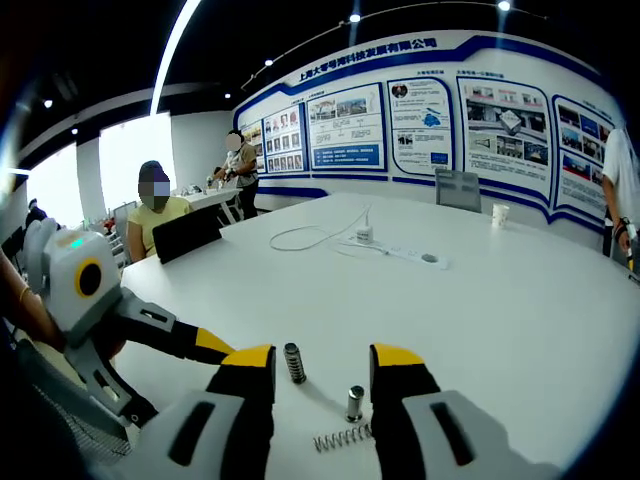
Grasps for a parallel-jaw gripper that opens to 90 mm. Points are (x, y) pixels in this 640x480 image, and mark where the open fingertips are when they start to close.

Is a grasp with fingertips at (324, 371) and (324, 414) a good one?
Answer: No

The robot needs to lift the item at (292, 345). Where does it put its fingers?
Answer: [[278, 363], [313, 367]]

